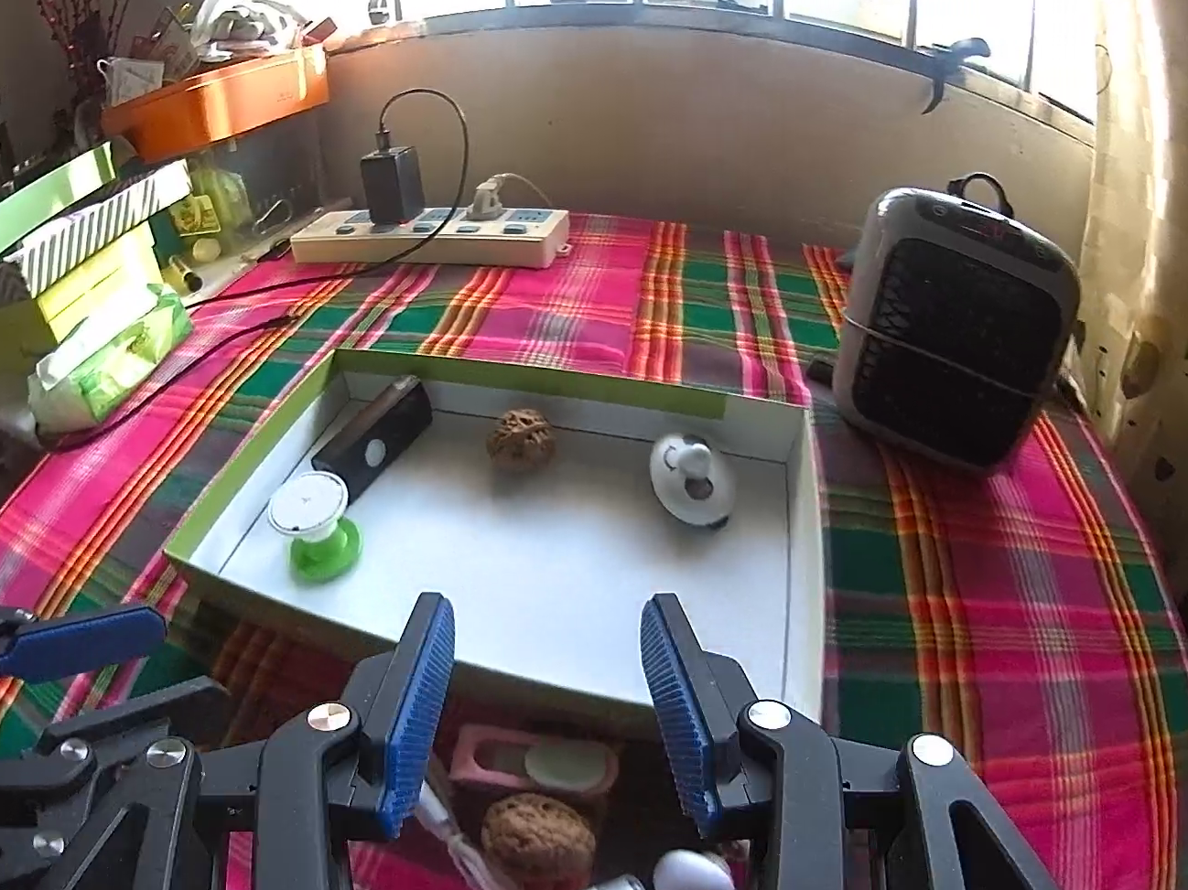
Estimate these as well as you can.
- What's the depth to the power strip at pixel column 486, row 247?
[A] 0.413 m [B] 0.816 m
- [A] 0.413 m
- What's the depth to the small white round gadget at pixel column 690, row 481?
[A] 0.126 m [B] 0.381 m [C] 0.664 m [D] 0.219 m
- [D] 0.219 m
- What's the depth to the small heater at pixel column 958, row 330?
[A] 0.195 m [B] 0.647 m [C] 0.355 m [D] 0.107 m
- [A] 0.195 m
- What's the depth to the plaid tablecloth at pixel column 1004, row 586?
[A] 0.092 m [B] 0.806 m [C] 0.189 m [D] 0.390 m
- [C] 0.189 m
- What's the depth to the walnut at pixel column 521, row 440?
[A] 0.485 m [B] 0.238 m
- [B] 0.238 m
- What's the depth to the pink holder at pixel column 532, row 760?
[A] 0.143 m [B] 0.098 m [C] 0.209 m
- [A] 0.143 m
